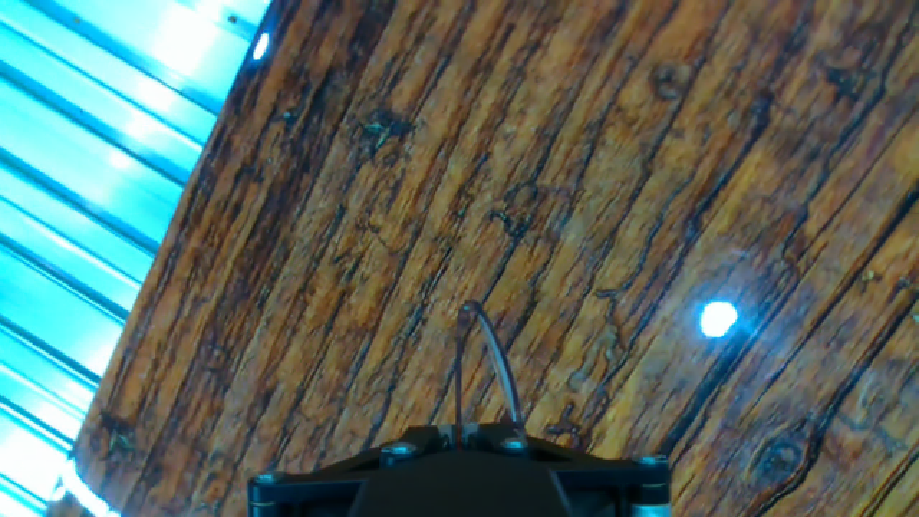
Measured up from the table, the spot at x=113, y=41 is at 0 millimeters.
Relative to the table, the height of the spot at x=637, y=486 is 190 millimeters.
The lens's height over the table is 314 millimeters.
